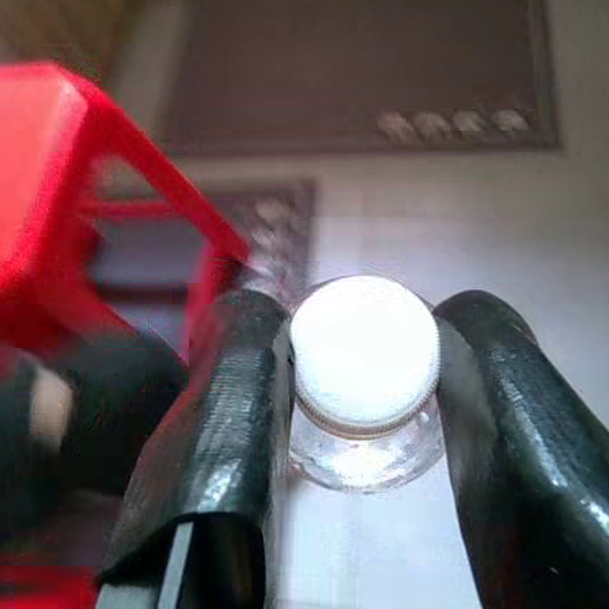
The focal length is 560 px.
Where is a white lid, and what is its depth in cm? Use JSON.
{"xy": [366, 343], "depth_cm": 9.3}
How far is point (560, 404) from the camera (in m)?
0.06
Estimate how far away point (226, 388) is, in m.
0.07
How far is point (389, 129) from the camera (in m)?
1.02
